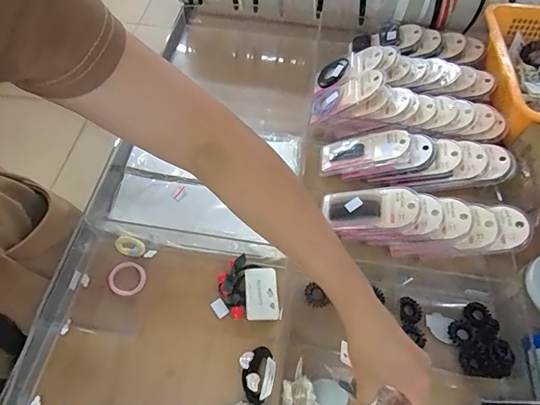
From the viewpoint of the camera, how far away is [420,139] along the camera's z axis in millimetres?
594

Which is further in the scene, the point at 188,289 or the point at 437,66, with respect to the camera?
the point at 437,66

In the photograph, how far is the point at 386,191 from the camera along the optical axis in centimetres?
55.6

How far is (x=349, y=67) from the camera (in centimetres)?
68.8

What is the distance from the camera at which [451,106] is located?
0.62 m

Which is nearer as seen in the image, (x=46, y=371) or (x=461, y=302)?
(x=46, y=371)

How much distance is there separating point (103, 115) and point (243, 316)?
330mm

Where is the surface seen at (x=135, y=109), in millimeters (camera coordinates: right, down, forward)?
(-101, -69, 282)

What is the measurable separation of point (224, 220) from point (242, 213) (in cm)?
21.6

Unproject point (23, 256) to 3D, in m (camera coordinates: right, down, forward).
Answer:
(-0.270, 0.058, 0.419)

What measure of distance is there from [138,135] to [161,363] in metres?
0.32

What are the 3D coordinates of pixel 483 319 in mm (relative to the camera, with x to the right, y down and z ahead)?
(278, 151, 519)

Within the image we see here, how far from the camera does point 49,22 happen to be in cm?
20.0

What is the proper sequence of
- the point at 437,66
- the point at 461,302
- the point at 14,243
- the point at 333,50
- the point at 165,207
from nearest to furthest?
the point at 14,243 → the point at 461,302 → the point at 165,207 → the point at 437,66 → the point at 333,50

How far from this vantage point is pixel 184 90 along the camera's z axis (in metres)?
0.29

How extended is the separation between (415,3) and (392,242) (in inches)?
20.47

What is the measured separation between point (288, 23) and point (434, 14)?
29.3 cm

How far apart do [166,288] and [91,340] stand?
0.361 ft

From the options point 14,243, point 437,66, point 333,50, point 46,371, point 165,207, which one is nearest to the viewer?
point 14,243

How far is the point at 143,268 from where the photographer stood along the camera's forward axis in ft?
1.77

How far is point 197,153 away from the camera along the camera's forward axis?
0.34 meters

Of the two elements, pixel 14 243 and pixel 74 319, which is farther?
pixel 74 319

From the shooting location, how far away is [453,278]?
21.81 inches
